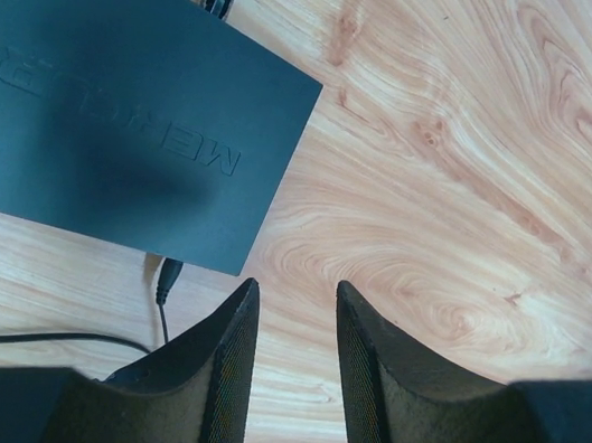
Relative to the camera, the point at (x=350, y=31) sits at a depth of twenty-three centimetres.
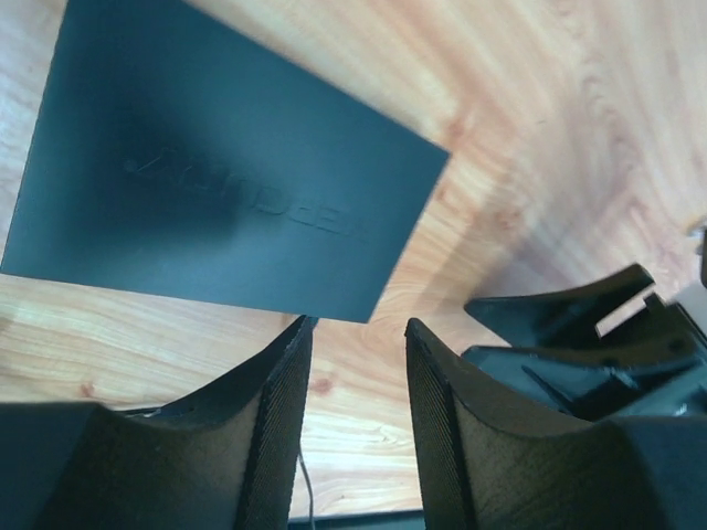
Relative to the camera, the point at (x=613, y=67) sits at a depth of twenty-nine centimetres.
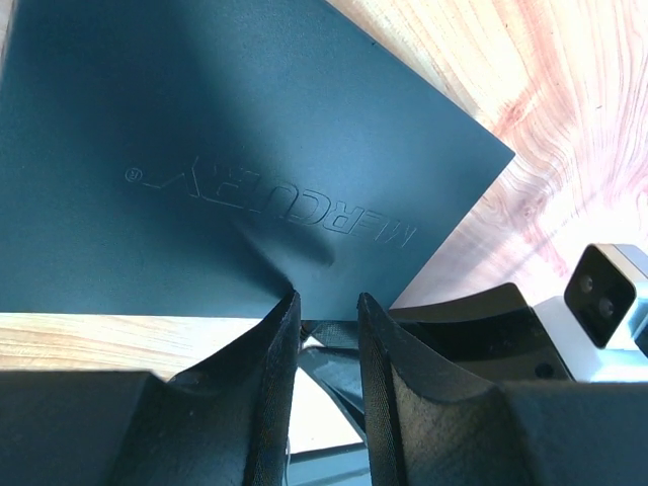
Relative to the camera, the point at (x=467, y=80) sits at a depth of sixteen centimetres.
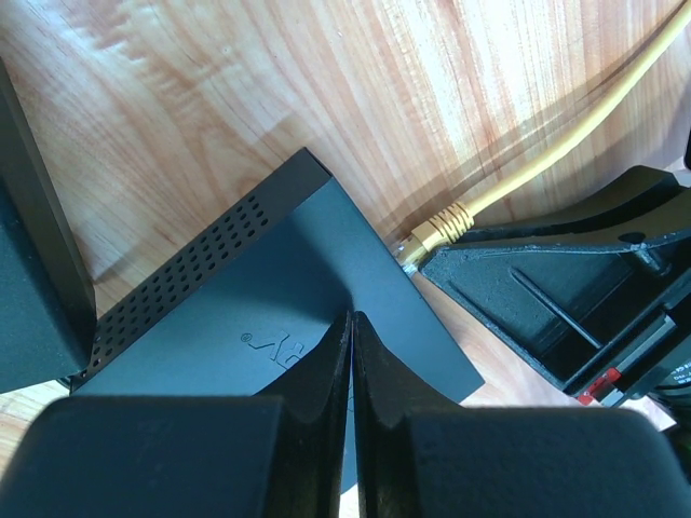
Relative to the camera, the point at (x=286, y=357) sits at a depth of fifteen centimetres.
